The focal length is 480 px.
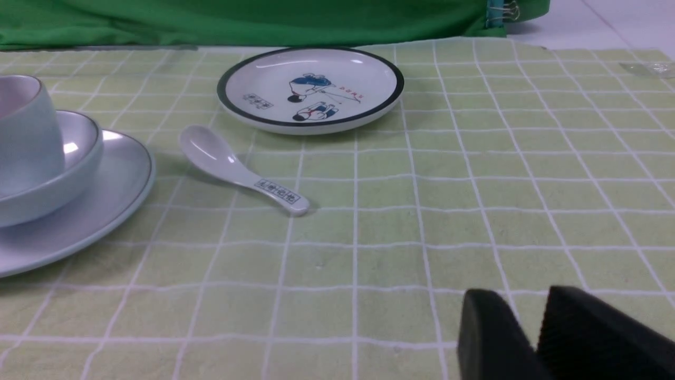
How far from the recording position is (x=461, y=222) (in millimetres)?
354

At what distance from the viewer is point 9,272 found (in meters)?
0.30

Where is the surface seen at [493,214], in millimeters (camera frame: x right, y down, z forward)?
(110, 11, 361)

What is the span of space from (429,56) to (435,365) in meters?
0.44

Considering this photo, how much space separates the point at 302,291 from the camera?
12.01 inches

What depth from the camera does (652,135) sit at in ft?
1.45

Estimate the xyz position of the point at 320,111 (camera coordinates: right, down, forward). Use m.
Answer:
(-0.027, -0.090, 0.488)

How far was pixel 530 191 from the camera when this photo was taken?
0.38 m

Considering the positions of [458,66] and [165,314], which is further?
[458,66]

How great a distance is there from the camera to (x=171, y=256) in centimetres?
33.3

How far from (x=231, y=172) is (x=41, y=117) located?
13.7 centimetres

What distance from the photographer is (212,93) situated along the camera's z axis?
54.6 cm

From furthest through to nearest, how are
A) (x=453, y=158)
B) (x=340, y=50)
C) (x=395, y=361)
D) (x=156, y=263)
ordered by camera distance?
(x=340, y=50), (x=453, y=158), (x=156, y=263), (x=395, y=361)

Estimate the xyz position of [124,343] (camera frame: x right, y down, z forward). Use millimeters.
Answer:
(-129, 84, 277)

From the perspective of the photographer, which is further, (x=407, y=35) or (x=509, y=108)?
(x=407, y=35)

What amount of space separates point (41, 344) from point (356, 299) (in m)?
0.18

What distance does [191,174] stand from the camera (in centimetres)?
41.2

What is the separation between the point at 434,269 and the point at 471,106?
0.24 meters

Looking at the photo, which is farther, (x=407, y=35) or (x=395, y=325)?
(x=407, y=35)

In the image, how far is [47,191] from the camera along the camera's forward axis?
0.32m

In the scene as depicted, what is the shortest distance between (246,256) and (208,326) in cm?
6.0

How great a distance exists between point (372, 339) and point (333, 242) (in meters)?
0.09

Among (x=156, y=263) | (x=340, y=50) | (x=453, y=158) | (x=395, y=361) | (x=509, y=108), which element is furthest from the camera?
(x=340, y=50)
